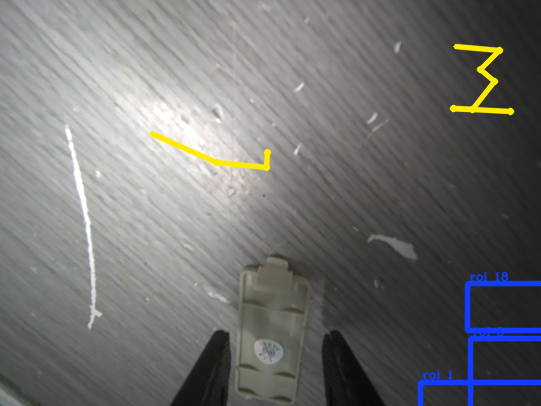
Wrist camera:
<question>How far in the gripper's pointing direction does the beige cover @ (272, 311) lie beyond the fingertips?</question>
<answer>around 1.0 centimetres</answer>
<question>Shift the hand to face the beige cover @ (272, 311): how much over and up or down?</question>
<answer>left by 0.1 centimetres and up by 0.2 centimetres</answer>
